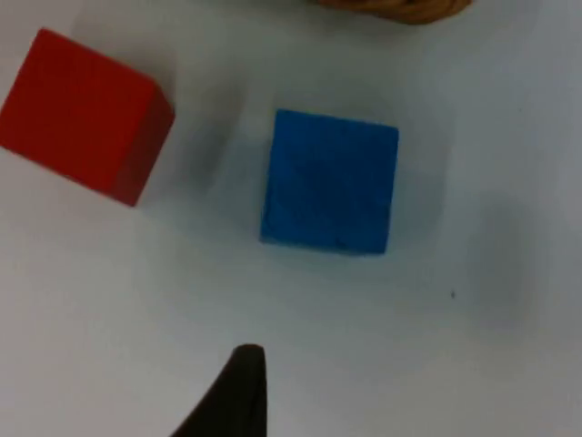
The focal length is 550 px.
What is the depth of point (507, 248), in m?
0.27
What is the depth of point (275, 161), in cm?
21.4
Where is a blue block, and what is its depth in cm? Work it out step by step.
Location: (332, 167)
Edges: (322, 248), (339, 118)
Size in pixels = √((339 - 322)² + (248 - 118)²) = 131 px
Real size ≈ 5.2 cm
Distance from the camera = focal length · real size / size in pixels = 550 · 5.2 / 131 = 21.8 cm
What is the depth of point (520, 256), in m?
0.27
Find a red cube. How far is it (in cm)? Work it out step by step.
Location: (82, 114)
Edges: (60, 173), (114, 60)
Size in pixels = √((114 - 60)² + (173 - 60)²) = 125 px
Real size ≈ 4.8 cm
Distance from the camera = focal length · real size / size in pixels = 550 · 4.8 / 125 = 21.1 cm
